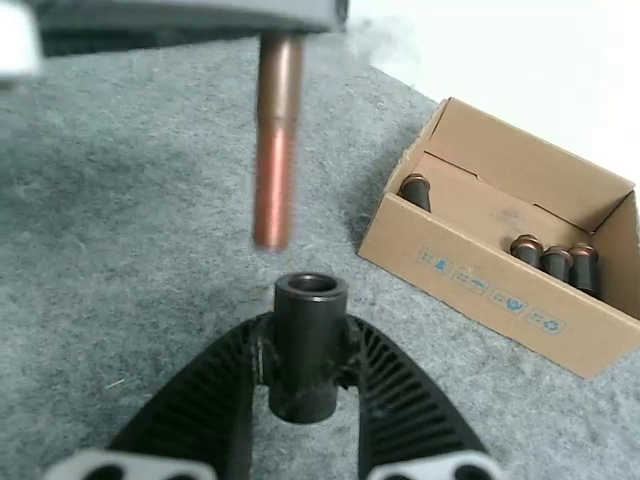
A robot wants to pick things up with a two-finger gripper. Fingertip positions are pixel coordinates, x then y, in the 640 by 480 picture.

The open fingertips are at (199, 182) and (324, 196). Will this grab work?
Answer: Yes

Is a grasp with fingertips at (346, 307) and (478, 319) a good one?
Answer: No

